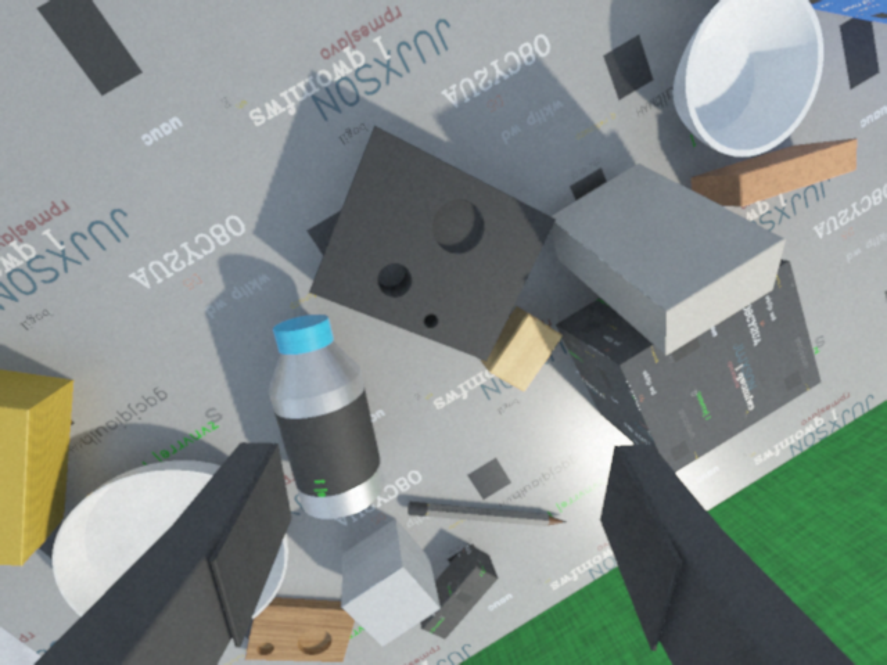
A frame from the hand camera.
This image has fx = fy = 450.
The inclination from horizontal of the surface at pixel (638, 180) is 64 degrees.
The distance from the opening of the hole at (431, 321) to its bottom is 15 millimetres.
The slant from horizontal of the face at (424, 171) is 0 degrees.
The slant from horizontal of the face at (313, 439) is 10 degrees.
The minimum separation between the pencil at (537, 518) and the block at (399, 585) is 11 millimetres.
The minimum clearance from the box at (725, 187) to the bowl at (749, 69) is 7 millimetres.
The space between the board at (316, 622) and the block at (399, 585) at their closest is 18 millimetres.
